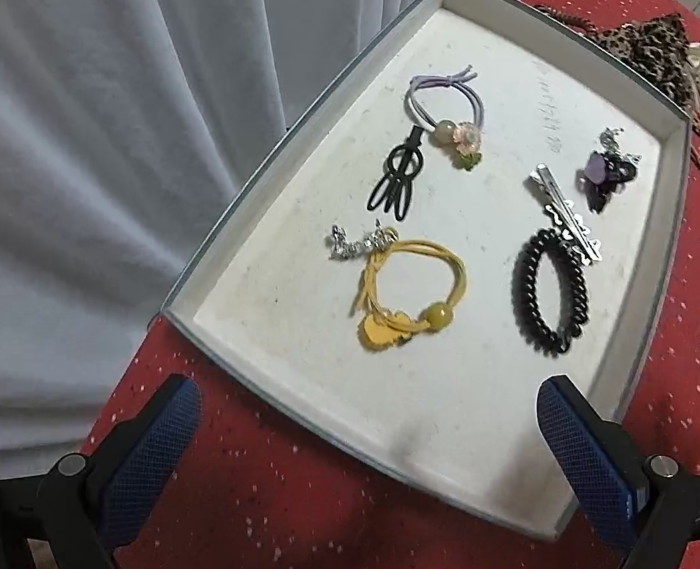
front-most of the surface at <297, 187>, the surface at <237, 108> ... surface at <297, 187>
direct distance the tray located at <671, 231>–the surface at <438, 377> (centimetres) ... 16
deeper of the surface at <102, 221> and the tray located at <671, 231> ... surface at <102, 221>
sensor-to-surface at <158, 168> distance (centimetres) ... 44
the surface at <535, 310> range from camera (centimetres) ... 19
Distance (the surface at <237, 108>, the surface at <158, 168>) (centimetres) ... 14
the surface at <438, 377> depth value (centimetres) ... 19
